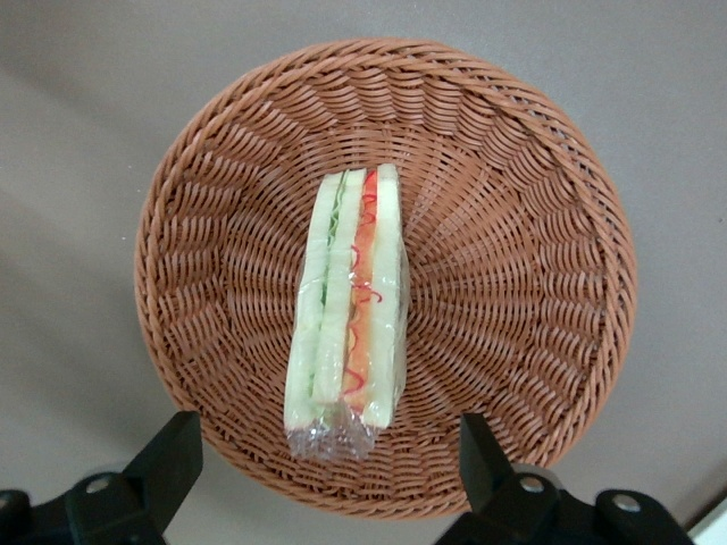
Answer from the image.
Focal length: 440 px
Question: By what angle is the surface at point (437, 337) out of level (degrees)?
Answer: 3°

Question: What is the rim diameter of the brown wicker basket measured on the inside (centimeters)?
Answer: 27.3 cm

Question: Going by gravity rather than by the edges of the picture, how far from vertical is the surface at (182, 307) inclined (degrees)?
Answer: 30°

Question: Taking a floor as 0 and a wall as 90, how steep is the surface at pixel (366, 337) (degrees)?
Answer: 41°

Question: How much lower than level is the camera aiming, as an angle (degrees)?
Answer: 74°

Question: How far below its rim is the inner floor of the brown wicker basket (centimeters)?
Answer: 4.6 cm

